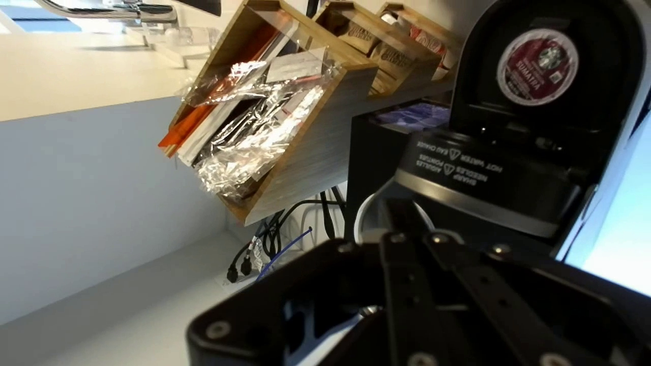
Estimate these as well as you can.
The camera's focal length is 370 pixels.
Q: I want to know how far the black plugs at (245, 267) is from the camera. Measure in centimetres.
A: roughly 95.8 centimetres
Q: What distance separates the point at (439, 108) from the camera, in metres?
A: roughly 0.398 metres
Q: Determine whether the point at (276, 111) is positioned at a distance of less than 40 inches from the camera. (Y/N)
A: Y
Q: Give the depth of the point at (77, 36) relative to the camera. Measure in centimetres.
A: roughly 110.3 centimetres
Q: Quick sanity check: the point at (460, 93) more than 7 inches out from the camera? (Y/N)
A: Y
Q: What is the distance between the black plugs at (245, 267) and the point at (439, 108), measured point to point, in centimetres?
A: roughly 71.3 centimetres
